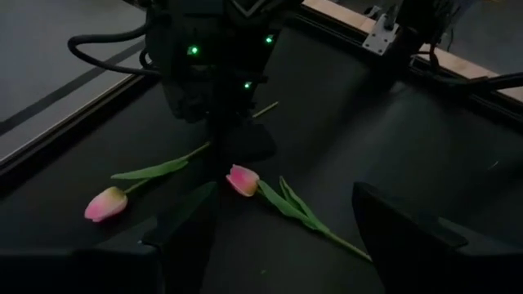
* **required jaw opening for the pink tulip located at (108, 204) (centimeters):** 2.9
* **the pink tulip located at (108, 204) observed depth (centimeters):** 31.3
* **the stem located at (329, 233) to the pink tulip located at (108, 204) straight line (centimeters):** 28.1
